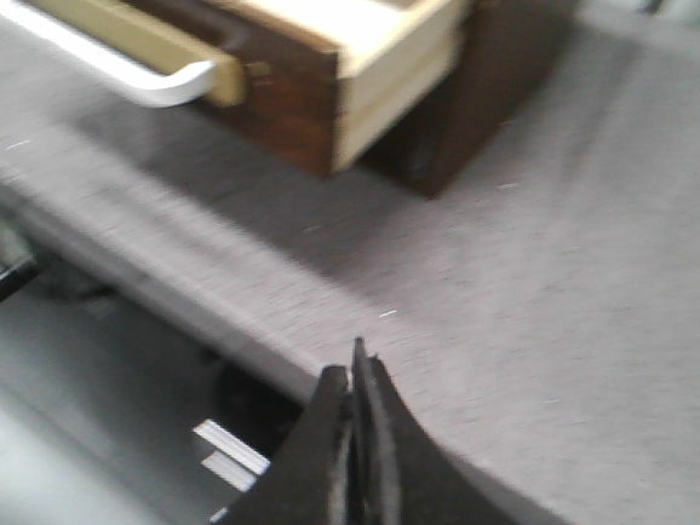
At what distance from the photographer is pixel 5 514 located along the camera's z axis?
1158mm

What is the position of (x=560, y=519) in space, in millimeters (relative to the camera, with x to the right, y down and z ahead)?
(112, 137, 325)

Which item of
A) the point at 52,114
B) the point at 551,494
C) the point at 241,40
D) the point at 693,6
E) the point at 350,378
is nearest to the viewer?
the point at 350,378

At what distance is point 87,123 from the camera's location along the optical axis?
506mm

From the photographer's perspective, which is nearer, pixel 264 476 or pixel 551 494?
pixel 264 476

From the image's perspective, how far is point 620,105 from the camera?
59.2 centimetres

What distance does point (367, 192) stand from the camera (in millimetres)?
478

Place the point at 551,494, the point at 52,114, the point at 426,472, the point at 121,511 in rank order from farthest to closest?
the point at 121,511, the point at 52,114, the point at 551,494, the point at 426,472

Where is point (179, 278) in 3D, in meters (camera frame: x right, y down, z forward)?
(-0.117, 0.011, 0.411)

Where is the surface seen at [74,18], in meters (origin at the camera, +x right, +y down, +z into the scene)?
(-0.164, -0.145, 0.352)

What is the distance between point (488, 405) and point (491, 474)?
4.1 centimetres

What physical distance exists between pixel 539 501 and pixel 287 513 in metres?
0.30

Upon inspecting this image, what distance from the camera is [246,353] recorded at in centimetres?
41.1

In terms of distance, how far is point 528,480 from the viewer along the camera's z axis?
335 millimetres

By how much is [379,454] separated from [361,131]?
25.8 centimetres

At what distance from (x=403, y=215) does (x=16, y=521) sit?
3.608 feet

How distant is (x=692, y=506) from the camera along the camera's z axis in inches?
13.12

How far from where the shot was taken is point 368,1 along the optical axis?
0.42 meters

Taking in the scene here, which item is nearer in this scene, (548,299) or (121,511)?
(548,299)

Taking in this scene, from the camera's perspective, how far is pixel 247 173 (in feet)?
1.58

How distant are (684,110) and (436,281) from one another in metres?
0.36

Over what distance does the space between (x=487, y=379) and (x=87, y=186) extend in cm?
32.6

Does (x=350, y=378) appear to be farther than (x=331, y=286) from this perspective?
No
